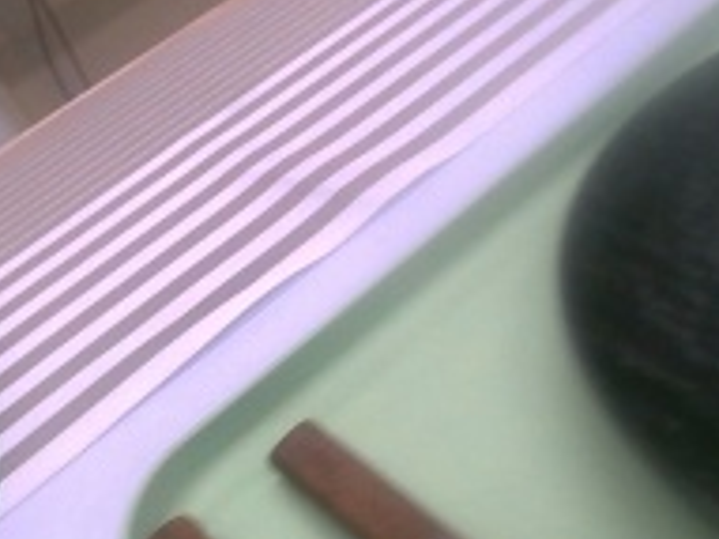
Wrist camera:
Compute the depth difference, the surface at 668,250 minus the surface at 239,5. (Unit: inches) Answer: -12.5
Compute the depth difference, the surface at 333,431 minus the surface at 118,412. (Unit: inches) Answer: -1.6
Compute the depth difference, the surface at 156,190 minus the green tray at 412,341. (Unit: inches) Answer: 5.3
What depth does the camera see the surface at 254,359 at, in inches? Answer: 10.1
